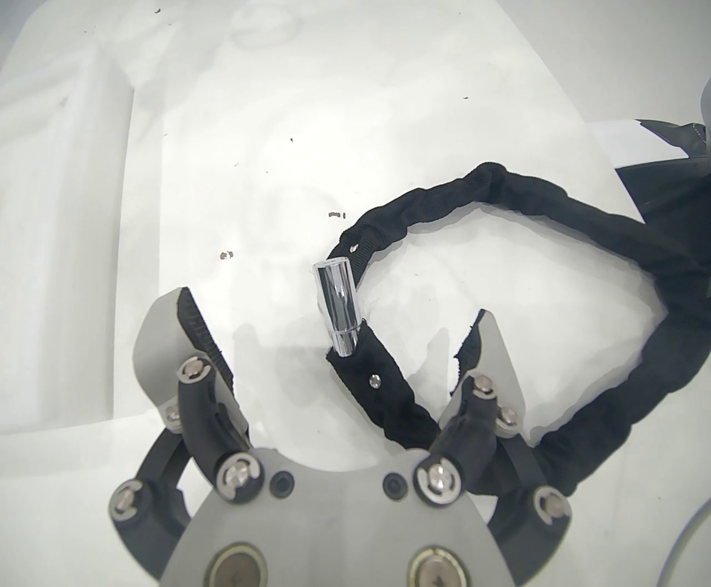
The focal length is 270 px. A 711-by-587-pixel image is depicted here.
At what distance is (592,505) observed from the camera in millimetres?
124

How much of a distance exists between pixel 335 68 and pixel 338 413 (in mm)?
275

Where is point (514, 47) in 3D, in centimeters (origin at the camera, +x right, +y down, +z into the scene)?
(15.7, -22.6, 21.9)

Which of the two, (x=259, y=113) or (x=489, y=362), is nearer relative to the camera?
(x=489, y=362)

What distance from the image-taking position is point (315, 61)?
0.23m

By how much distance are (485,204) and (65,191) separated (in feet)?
0.92

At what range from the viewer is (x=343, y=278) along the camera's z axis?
12.5cm

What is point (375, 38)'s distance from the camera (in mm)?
232

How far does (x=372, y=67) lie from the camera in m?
0.22

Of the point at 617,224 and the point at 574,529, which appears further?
the point at 617,224

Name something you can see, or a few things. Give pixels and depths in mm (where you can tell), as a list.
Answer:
- chrome cylinder (336, 305): 127 mm
- chain lock (556, 207)

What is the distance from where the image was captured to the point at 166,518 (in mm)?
63

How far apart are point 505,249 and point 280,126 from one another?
191mm

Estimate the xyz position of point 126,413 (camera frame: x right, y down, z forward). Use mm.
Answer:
(-131, 71, 156)

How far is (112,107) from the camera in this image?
0.21 metres

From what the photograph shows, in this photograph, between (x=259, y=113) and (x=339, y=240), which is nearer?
(x=339, y=240)

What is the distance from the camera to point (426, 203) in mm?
165

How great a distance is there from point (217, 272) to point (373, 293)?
10.5cm
